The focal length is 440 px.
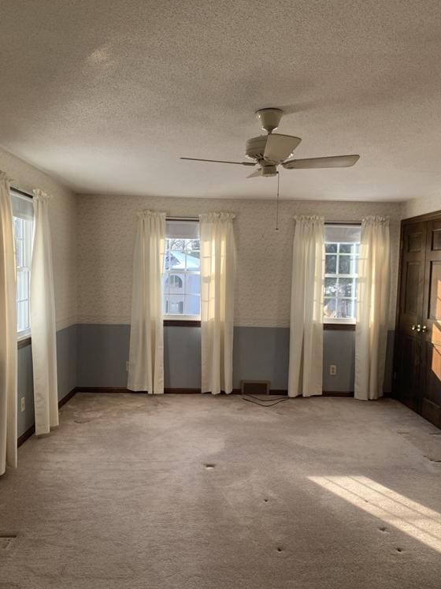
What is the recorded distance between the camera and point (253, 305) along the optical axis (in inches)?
219

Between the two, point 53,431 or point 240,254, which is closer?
point 53,431

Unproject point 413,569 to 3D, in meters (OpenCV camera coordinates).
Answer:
(1.02, 1.45, 2.32)

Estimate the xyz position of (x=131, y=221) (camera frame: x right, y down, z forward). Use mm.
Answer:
(-1091, -891, 5439)

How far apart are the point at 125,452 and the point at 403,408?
323cm

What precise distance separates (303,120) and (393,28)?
38.8 inches

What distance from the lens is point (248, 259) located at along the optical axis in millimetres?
5522

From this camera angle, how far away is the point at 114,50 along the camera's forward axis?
181 centimetres

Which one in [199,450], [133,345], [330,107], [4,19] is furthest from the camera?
[133,345]

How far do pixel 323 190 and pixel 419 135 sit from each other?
1.95m

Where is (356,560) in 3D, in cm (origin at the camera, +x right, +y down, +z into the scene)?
(73, 143, 237)

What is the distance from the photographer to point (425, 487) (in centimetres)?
321

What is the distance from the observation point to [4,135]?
3.02 m

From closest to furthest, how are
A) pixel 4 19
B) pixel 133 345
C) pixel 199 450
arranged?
pixel 4 19 < pixel 199 450 < pixel 133 345

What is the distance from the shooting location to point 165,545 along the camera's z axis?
2.45m

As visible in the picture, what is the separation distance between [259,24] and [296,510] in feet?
8.85

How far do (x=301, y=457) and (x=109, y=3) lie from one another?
132 inches

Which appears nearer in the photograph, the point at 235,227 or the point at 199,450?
the point at 199,450

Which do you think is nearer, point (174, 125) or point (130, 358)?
point (174, 125)

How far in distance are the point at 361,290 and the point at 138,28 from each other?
14.5 feet

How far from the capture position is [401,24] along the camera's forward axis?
158cm

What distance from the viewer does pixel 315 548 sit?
2.46m

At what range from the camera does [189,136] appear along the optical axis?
2942 mm
